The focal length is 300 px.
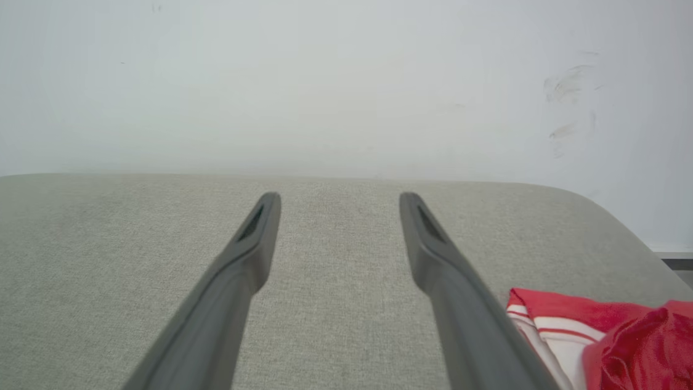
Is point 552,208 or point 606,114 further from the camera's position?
point 606,114

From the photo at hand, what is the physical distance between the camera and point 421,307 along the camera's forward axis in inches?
10.41

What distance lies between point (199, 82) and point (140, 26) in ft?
0.452

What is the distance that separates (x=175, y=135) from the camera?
0.632 meters

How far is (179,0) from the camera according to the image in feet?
1.622

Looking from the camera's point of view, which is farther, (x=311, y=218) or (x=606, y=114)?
(x=606, y=114)

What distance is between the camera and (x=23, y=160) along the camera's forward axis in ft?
2.296

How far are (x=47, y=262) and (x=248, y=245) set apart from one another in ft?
1.230

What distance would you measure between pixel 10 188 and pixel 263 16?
52.4 centimetres

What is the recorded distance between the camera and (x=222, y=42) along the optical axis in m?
0.528

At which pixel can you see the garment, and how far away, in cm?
[626,353], 18.0 cm

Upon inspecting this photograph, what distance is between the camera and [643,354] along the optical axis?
17.5cm

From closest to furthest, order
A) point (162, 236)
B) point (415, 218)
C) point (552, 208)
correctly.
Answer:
point (415, 218)
point (162, 236)
point (552, 208)

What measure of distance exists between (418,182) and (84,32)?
26.93 inches

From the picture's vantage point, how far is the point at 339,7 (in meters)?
0.491

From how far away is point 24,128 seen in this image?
2.135 feet

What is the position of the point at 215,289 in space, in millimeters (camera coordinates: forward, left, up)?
(69, 30, -22)

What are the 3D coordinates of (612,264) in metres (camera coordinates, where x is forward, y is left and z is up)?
(0.318, -0.280, -0.073)
